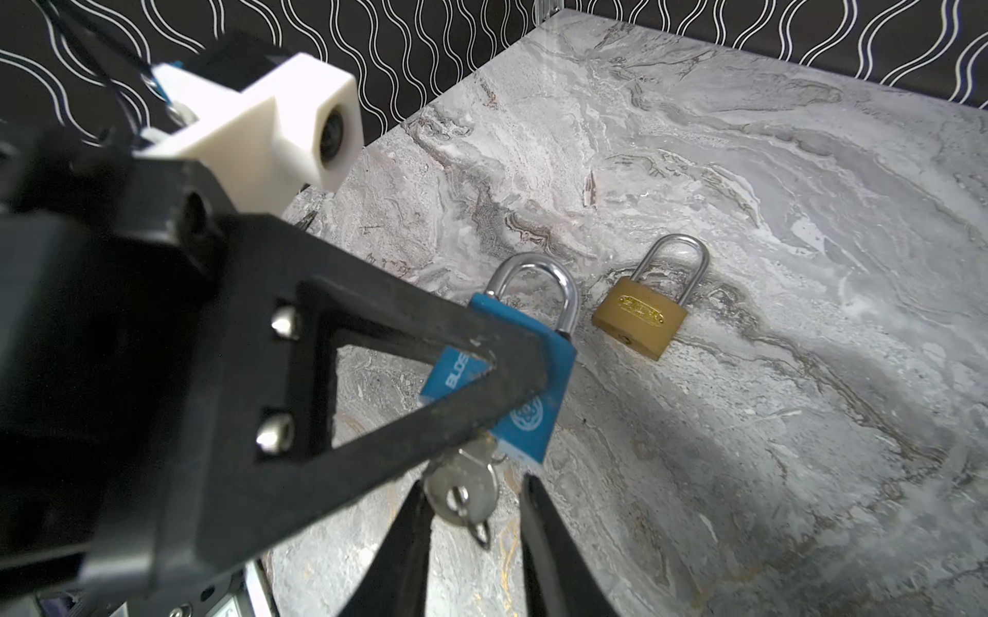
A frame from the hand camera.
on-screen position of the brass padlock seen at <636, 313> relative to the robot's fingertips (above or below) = Above.
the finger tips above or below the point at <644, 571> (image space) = Above.
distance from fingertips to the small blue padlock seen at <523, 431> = 2.2 cm.
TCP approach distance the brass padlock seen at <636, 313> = 17.6 cm.
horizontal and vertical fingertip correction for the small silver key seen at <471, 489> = 0.0 cm to the left, then 0.7 cm up.
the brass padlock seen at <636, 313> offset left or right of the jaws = 12.9 cm to the right.
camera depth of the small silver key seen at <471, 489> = 8.8 cm.
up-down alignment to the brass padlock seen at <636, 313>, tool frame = 4.4 cm down.
